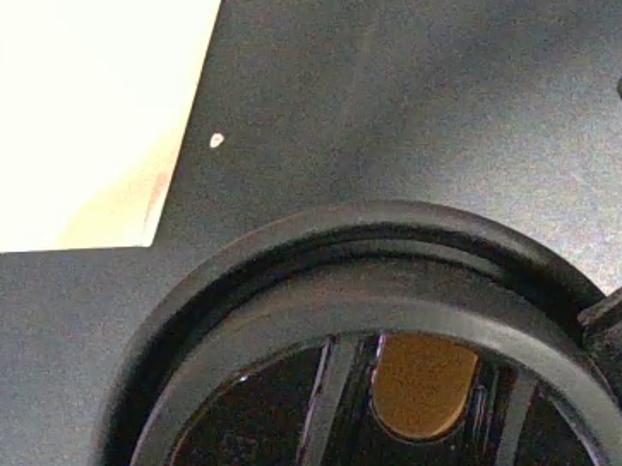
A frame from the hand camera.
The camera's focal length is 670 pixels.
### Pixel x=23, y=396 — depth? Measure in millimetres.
Around 216mm

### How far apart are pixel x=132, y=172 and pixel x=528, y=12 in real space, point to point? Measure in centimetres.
Around 12.2cm

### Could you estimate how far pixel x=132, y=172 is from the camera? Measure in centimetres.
Around 18.3cm

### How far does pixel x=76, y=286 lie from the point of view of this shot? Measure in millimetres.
Around 213mm

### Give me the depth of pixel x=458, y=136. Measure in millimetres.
Around 202mm

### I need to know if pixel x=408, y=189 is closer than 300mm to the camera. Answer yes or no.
Yes

